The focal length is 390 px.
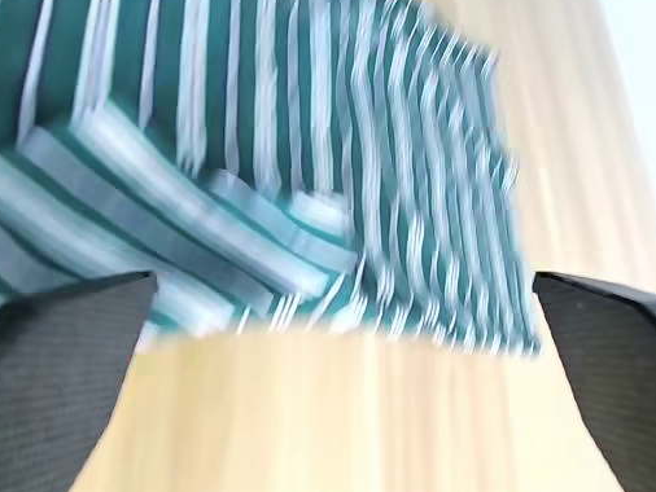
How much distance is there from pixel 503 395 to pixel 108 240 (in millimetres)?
303

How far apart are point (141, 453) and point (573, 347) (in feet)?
0.477

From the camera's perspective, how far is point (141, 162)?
0.560 ft

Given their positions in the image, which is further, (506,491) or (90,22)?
(506,491)

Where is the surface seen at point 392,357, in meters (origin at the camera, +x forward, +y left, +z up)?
(0.245, -0.040, -0.070)

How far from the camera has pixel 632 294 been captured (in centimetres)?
7.0

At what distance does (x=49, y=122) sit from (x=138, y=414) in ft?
0.394

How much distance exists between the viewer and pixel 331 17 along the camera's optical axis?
283 mm

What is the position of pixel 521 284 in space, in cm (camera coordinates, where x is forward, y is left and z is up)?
(37.1, -17.8, -3.5)

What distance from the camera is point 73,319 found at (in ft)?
0.237

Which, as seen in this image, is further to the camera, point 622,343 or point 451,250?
point 451,250

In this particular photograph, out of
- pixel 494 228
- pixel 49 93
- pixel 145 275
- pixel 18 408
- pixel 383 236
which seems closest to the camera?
pixel 18 408

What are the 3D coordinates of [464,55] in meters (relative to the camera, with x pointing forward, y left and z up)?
(0.412, -0.139, 0.195)

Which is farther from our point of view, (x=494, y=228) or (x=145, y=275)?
(x=494, y=228)

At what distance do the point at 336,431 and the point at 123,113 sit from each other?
7.31 inches

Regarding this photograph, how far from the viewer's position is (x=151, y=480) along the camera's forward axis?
5.61 inches

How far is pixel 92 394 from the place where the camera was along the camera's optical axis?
0.077 metres

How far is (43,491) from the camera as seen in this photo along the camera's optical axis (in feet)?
0.219

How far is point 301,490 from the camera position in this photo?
0.183 meters

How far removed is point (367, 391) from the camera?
0.225 metres

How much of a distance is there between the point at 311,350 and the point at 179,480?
0.083 meters

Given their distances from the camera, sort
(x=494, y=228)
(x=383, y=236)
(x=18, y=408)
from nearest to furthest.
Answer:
(x=18, y=408)
(x=383, y=236)
(x=494, y=228)

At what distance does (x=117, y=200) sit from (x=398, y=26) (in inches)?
11.40
